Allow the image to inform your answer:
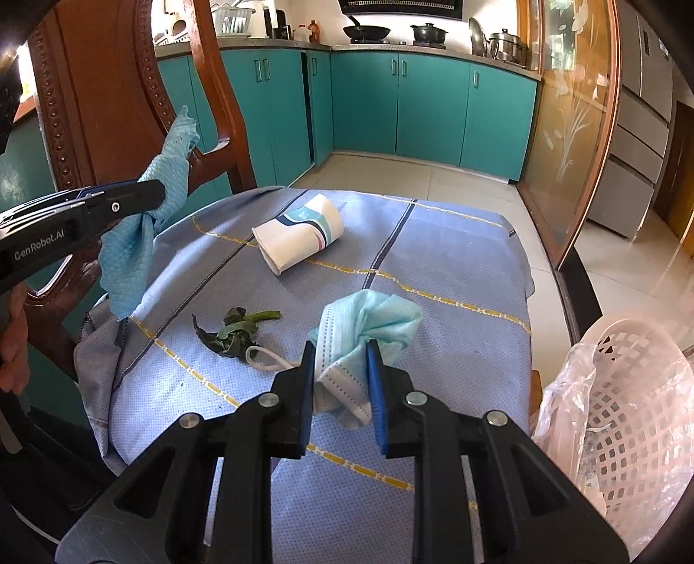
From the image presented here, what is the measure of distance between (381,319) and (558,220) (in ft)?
4.02

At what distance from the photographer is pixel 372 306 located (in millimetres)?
125

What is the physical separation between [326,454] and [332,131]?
1812mm

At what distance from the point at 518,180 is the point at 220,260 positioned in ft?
5.92

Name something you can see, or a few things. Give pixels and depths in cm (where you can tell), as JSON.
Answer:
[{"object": "paper cup", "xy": [299, 239], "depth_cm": 24.8}, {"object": "wilted green leaf scrap", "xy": [237, 332], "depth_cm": 18.8}, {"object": "white lattice basket", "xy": [629, 391]}, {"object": "cloth-covered table", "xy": [434, 269], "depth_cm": 25.3}, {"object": "glass sliding door", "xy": [564, 130]}, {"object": "crumpled light-blue face mask", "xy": [369, 326], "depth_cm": 12.2}]

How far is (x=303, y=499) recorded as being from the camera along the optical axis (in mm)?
119

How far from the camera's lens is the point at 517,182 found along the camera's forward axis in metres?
1.41

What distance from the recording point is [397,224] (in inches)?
12.42

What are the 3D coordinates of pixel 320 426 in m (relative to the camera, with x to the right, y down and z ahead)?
(-0.015, 0.094, 0.155)

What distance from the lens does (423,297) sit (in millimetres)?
229

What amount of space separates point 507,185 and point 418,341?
1.73 meters

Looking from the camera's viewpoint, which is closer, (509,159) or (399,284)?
(399,284)

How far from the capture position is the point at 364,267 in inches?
10.33

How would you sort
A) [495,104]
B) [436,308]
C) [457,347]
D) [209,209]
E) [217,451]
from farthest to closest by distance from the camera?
[495,104], [209,209], [436,308], [457,347], [217,451]

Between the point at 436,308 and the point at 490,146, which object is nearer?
the point at 436,308

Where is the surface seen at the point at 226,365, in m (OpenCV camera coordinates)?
(-0.093, 0.066, 0.192)

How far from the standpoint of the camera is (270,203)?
14.92 inches

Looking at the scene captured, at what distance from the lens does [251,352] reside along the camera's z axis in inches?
7.82
